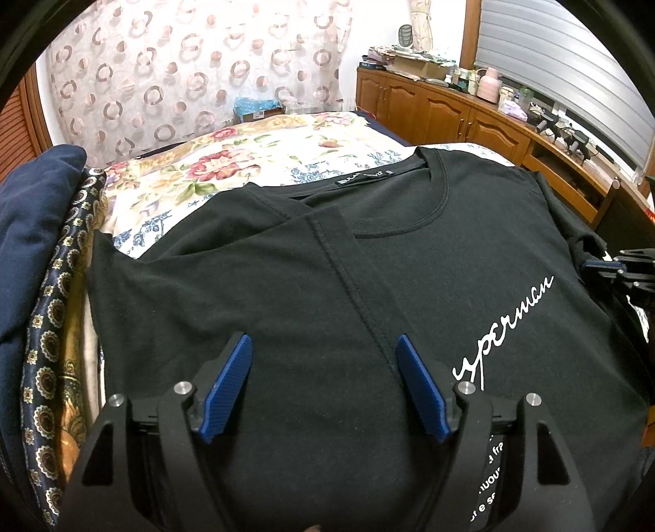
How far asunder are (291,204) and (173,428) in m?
0.158

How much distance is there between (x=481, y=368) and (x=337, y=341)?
0.082 metres

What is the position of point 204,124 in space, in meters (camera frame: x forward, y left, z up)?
(1.432, 0.864, 1.059)

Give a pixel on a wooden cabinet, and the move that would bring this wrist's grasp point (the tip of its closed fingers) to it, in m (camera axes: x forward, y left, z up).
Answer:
(483, 119), offset (0.796, -0.821, 0.823)

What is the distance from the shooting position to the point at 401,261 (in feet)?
0.510

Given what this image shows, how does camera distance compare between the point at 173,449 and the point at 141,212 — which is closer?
the point at 173,449

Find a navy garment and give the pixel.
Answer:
[37,213]

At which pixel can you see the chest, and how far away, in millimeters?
(437, 286), 143 millimeters

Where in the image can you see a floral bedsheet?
[229,163]

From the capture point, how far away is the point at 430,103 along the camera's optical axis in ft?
3.901

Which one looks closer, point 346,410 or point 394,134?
point 346,410

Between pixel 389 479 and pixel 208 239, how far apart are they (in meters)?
0.170

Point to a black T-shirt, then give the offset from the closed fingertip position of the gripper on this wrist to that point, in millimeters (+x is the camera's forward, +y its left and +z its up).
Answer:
[450,262], offset (26, -86, 41)

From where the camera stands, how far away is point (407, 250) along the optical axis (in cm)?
16.1

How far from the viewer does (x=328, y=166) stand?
23.3 cm

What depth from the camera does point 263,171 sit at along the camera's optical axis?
750 mm

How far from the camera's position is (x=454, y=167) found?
23.7cm

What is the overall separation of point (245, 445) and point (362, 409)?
5.5 centimetres

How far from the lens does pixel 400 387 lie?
0.106m

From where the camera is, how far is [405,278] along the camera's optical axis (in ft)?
0.482

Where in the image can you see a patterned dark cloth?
(53, 319)

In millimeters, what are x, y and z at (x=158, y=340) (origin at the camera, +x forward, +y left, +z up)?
(102, 83, -34)

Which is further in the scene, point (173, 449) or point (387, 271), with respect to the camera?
point (387, 271)
